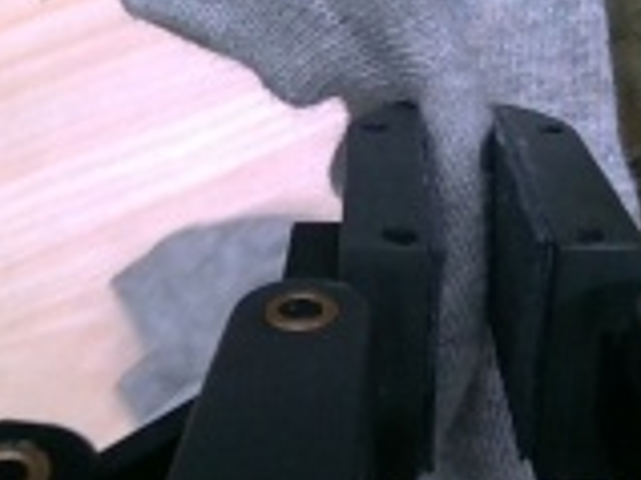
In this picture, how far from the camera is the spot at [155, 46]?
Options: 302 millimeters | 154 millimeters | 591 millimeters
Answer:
302 millimeters
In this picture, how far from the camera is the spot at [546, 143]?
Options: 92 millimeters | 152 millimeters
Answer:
92 millimeters
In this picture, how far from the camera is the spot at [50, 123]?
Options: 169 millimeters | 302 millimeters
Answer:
302 millimeters
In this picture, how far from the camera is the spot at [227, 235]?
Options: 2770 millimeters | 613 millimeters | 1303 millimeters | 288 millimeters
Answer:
288 millimeters
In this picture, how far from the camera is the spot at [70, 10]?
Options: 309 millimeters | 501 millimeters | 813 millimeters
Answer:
309 millimeters
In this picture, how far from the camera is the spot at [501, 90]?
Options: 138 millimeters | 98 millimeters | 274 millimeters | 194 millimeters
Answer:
98 millimeters
